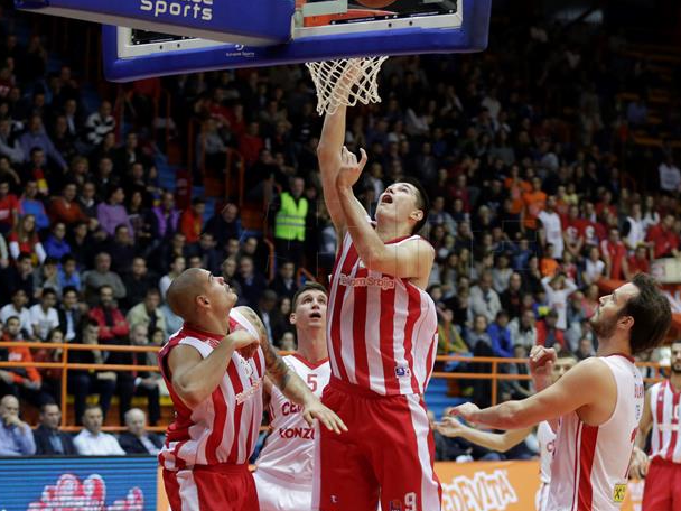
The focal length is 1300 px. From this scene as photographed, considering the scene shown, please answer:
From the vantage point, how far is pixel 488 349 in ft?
46.3

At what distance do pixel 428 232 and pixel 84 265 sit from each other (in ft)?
11.1

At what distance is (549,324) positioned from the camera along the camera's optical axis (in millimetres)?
14778

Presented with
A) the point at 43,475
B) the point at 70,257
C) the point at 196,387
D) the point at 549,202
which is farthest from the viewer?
the point at 549,202

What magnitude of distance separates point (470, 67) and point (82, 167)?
8.59 meters

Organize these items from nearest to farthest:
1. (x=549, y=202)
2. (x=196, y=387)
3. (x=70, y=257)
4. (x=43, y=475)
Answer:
1. (x=196, y=387)
2. (x=43, y=475)
3. (x=70, y=257)
4. (x=549, y=202)

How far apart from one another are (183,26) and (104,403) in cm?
641

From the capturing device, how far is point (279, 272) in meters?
11.2

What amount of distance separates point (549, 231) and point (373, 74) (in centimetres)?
987

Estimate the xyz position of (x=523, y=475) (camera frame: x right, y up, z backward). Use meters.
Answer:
(1.85, -2.22, -13.08)

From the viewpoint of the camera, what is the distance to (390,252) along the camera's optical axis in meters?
5.58

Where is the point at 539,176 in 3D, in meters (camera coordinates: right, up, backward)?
(2.72, 1.08, -17.69)

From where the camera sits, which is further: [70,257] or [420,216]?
[70,257]

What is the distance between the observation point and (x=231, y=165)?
15.1 m

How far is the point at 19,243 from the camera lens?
494 inches

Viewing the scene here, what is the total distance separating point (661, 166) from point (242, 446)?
1665 cm

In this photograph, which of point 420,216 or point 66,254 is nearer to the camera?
point 420,216

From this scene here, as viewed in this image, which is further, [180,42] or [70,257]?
[70,257]

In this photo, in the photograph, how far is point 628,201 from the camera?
18539mm

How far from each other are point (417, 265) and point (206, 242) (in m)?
7.33

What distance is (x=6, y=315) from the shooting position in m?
11.7

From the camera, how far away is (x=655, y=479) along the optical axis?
409 inches

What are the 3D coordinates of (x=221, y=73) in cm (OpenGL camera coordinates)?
(-145, 222, -1583)
